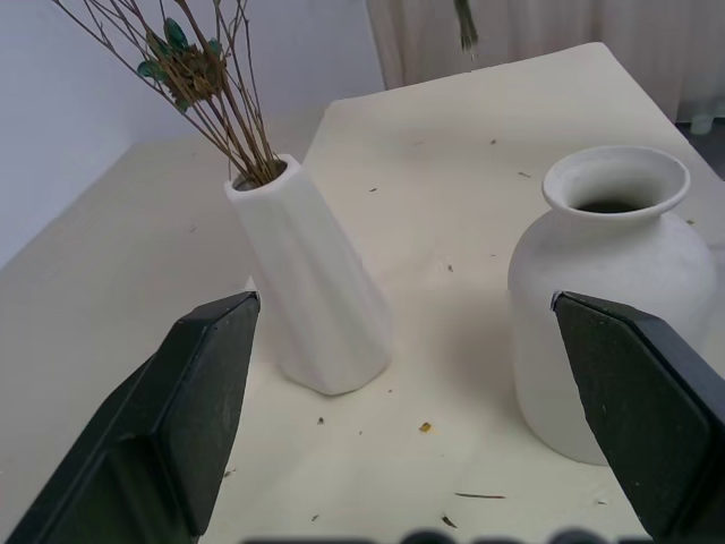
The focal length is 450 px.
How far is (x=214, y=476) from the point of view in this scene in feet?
0.243

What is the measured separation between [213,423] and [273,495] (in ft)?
0.626

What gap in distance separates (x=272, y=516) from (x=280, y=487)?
0.015 meters

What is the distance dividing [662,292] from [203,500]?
0.159 metres

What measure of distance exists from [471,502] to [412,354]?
3.78 inches

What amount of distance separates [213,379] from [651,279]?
0.152 metres

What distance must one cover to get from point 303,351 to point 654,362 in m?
0.207

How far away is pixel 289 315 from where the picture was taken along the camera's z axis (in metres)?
0.248

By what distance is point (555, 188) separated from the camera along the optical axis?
6.82 inches

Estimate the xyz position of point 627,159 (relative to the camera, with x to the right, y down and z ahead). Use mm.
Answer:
(103, -45, 173)

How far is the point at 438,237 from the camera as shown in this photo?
0.362 metres

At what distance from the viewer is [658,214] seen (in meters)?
0.153

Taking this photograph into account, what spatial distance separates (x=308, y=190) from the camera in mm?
222

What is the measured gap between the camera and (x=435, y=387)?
0.264m

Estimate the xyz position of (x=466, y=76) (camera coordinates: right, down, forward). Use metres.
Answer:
(0.141, -0.270, 0.604)

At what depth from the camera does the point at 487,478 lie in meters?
0.218

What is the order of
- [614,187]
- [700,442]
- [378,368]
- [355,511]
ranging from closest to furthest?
[700,442]
[614,187]
[355,511]
[378,368]

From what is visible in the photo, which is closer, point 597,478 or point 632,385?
point 632,385

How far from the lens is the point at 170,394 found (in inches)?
2.45

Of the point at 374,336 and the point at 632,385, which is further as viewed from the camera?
the point at 374,336

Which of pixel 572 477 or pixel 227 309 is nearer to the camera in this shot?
pixel 227 309

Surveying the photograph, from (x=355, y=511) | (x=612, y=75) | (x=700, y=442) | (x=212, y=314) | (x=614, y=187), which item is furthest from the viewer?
(x=612, y=75)

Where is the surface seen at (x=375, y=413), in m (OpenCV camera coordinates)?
(0.008, 0.081, 0.261)
